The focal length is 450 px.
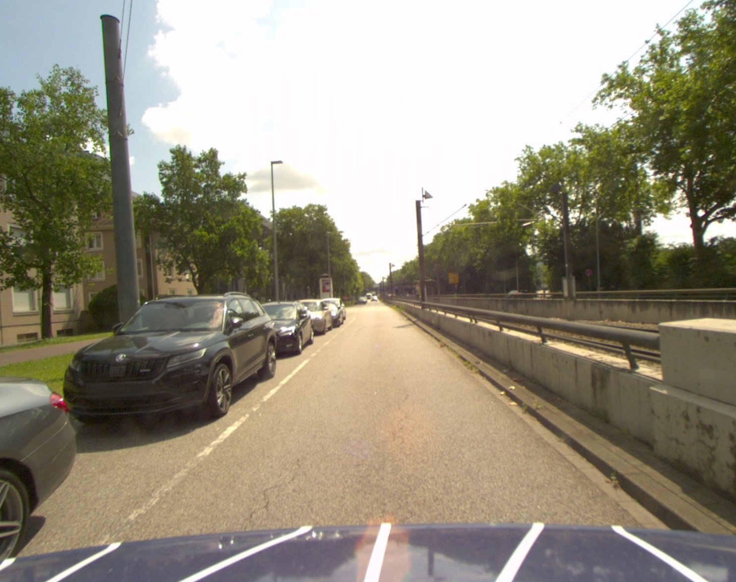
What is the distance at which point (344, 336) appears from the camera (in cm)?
1821

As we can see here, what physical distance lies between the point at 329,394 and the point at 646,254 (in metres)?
34.6

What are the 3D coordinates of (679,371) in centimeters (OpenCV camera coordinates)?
(226, 58, 316)

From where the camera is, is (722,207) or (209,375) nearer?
(209,375)

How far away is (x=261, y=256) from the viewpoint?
146ft

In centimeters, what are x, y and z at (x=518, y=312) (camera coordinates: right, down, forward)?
(1154, 163, 3398)

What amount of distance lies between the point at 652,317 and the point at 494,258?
52.7 m

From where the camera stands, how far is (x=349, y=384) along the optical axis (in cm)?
846

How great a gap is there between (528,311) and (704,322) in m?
16.8

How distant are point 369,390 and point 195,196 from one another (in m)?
38.9

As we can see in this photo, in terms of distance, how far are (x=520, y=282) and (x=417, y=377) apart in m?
65.3

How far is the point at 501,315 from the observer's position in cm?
3797

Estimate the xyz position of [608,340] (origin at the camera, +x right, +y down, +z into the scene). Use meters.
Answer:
(8.00, 1.64, 14.60)

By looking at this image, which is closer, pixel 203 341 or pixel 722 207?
pixel 203 341

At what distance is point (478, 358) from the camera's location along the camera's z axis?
1025 cm

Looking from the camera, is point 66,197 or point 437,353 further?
point 66,197

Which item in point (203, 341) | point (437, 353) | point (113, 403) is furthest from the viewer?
point (437, 353)

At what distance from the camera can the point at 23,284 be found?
24.7 meters

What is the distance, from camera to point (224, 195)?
47.9 m

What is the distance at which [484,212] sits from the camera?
68.8m

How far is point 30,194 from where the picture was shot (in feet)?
89.1

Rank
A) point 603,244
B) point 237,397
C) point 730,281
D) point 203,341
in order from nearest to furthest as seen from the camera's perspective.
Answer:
point 203,341 → point 237,397 → point 730,281 → point 603,244

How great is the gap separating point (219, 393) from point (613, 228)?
150 ft
